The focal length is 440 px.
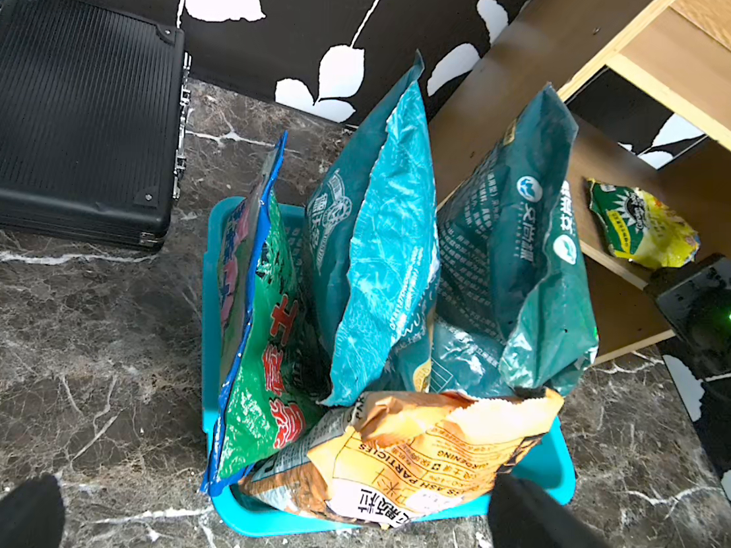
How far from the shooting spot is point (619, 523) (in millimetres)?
623

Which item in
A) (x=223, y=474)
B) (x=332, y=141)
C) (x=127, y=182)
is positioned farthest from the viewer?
(x=332, y=141)

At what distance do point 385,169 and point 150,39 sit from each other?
397 mm

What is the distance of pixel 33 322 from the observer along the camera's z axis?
347 mm

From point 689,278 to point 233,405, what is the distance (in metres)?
0.438

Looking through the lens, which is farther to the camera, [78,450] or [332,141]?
[332,141]

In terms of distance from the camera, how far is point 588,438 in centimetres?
66.3

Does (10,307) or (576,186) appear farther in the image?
(576,186)

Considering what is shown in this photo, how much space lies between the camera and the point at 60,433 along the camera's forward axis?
32.8 cm

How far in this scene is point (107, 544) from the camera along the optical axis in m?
0.319

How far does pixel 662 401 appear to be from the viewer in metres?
0.787

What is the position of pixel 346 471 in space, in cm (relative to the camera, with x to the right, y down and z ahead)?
(-1.4, 10.7, 26.8)

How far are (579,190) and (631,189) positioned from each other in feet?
0.169

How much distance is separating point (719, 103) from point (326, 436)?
438 mm

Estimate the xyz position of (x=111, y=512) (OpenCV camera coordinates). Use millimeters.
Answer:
(-201, 177, 328)

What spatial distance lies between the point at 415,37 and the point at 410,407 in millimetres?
535

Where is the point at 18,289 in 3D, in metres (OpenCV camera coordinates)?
(-0.313, 0.014, 0.350)

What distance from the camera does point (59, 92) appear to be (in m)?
0.389

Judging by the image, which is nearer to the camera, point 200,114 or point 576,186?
point 200,114

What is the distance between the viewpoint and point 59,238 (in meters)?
0.387

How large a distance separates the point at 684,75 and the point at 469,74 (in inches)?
11.54

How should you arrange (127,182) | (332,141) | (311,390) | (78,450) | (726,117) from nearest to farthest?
1. (311,390)
2. (78,450)
3. (127,182)
4. (726,117)
5. (332,141)

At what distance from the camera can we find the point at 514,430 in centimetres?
27.8
